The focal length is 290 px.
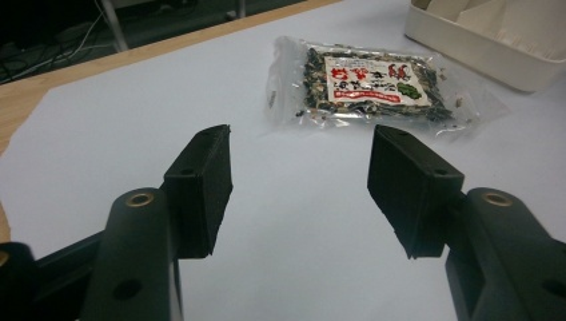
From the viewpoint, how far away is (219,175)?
94 mm

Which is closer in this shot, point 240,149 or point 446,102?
point 240,149

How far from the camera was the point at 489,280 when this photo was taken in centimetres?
5.7

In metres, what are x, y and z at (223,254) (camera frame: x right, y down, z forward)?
(-0.046, 0.072, 0.223)

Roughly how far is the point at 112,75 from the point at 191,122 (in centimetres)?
14.5

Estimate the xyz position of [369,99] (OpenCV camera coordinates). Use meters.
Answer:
(0.099, -0.071, 0.334)

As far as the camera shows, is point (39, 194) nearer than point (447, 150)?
Yes

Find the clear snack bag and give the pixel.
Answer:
[370, 87]

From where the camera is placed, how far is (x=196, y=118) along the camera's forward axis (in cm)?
32.5

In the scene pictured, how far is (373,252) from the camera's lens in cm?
23.2

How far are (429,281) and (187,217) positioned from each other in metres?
0.210

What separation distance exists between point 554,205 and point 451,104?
141mm

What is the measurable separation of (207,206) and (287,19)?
0.497 metres

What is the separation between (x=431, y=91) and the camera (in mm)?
356

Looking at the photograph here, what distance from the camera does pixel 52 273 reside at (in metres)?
0.065

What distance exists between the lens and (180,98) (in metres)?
0.347

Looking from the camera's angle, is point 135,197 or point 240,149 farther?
point 240,149

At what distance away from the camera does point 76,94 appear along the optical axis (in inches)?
13.53
